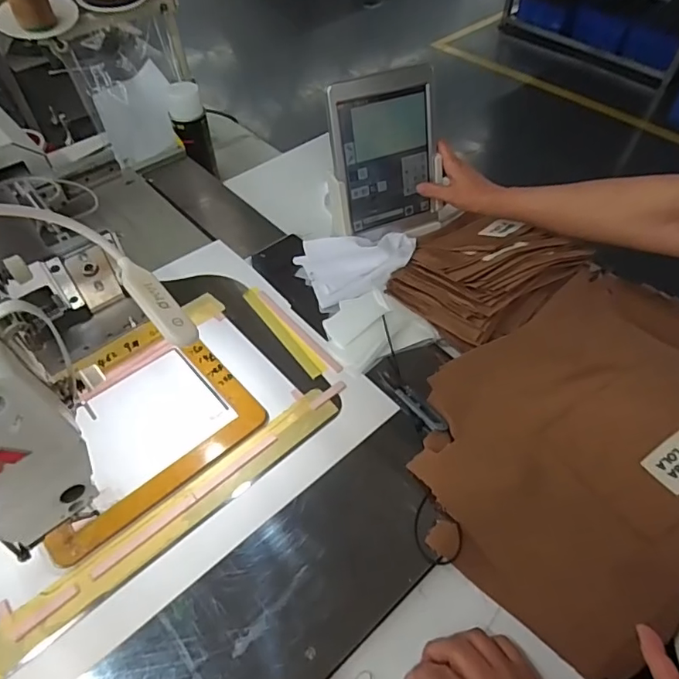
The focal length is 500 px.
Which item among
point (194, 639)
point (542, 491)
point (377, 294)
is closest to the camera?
point (194, 639)

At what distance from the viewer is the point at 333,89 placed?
57.8 centimetres

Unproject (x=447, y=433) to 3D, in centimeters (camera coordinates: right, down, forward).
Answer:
(11.7, 10.2, 53.9)

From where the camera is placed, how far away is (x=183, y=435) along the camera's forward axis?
0.545 metres

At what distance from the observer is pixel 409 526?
48.6 cm

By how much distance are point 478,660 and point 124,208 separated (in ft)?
2.445

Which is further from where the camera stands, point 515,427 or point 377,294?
point 377,294

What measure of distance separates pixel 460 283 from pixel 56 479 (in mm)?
451

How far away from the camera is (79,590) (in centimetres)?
44.7

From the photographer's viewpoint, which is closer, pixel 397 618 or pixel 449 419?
pixel 397 618

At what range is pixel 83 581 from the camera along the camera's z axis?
1.483ft

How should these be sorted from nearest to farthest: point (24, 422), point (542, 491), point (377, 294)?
point (24, 422), point (542, 491), point (377, 294)

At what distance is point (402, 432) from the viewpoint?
0.546 m

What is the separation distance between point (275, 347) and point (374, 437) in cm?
16.9

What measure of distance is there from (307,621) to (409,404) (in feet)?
0.793

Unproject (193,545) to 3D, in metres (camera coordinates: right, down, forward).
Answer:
(-0.139, 0.197, 0.475)

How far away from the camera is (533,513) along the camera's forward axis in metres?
0.492

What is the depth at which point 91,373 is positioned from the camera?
416 millimetres

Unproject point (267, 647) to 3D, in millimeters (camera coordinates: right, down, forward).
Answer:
(-61, 263, 425)

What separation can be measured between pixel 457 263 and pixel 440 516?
0.302m

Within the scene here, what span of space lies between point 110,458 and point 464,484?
369mm

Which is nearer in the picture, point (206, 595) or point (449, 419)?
point (206, 595)

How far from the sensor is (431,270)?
0.627m
